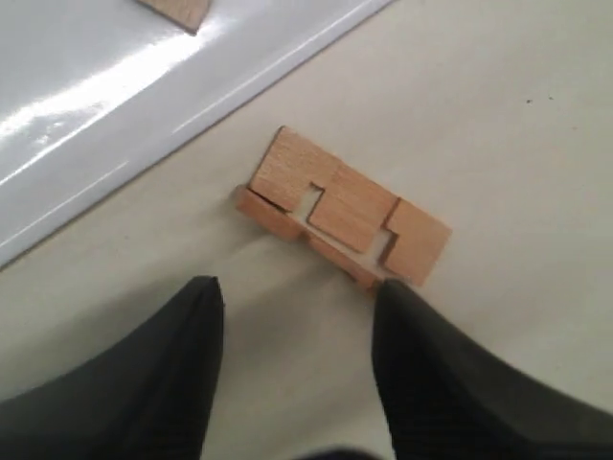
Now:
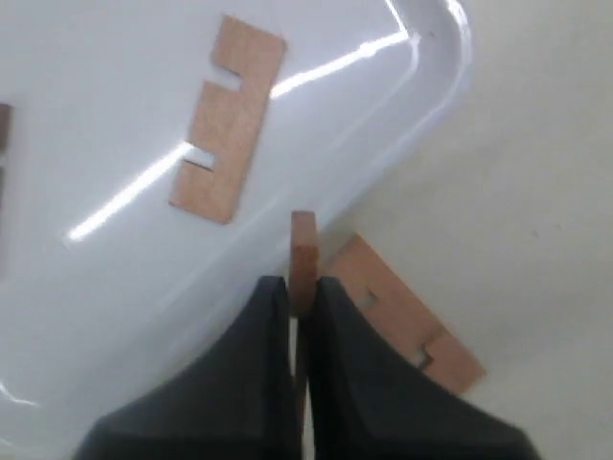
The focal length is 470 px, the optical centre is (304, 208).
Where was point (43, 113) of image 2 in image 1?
out of view
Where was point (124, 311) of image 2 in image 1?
[37, 130]
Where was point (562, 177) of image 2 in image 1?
[561, 44]
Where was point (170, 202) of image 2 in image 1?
out of view
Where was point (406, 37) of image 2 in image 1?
out of view
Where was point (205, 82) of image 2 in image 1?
out of view
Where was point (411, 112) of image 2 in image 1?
out of view
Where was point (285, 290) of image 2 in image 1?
on the gripper
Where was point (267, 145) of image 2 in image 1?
out of view
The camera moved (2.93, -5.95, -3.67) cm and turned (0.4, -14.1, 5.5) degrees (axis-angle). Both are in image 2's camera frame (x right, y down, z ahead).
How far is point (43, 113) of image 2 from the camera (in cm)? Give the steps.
In image 1: out of view, so can't triangulate
Estimated depth ≈ 18.8 cm
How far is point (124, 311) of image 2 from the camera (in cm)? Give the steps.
In image 1: (37, 130)
Lens distortion: small
Corrected for the turn = (37, 130) rotated by (-0.4, 14.1, -5.5) degrees = (168, 159)
Shift in y = 159 − 311 = -152 px
Pixels from centre = 159 − 208 = -49 px
Depth = (focal length × move down − pixels from centre × move ahead) / shift = (470 × (-5.95) − (-49) × (-3.67)) / (-152) = (-2796.5 − 179.83) / (-152) = -2976.33 / (-152) = 19.6 cm
